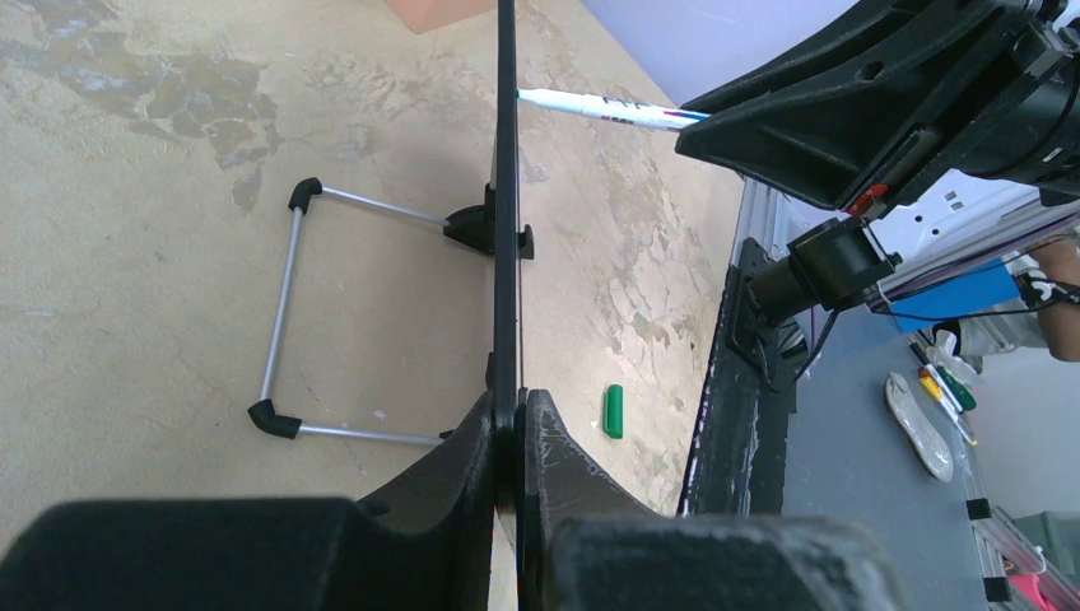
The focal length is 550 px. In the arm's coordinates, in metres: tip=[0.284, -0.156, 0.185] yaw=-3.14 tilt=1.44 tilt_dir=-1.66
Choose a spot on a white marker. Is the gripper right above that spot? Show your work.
White marker: pixel (609, 108)
Where the gripper would land: (329, 519)
Offset right in the picture ≈ 0.038 m
Offset up in the picture ≈ 0.150 m
Picture right, in the arm's axes = (cos(yaw), sin(yaw)) = (cos(-3.14), sin(-3.14)) = (-1.000, -0.002)
Picture up, in the arm's axes = (-sin(yaw), cos(yaw)) = (0.002, -1.000)
Move = offset right × picture right + offset up × picture up = 0.038 × (-1.000, -0.002) + 0.150 × (0.002, -1.000) = (-0.038, -0.150) m
Target = tip + move = (0.284, -0.156) + (-0.038, -0.150) = (0.246, -0.306) m
Length of the move = √((-0.038)² + (-0.150)²) = 0.155 m
Lined up (within 0.02 m)? 0.155 ≥ 0.02, so no
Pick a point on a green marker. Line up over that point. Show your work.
Green marker: pixel (613, 400)
Where the gripper would land: (329, 519)
Offset right in the picture ≈ 0.192 m
Offset up in the picture ≈ 0.114 m
Picture right, in the arm's axes = (cos(yaw), sin(yaw)) = (cos(-3.14), sin(-3.14)) = (-1.000, -0.002)
Picture up, in the arm's axes = (-sin(yaw), cos(yaw)) = (0.002, -1.000)
Move = offset right × picture right + offset up × picture up = 0.192 × (-1.000, -0.002) + 0.114 × (0.002, -1.000) = (-0.192, -0.114) m
Target = tip + move = (0.284, -0.156) + (-0.192, -0.114) = (0.092, -0.270) m
Length of the move = √((-0.192)² + (-0.114)²) = 0.223 m
Lined up to begin with (within 0.02 m)? 0.223 ≥ 0.02, so no
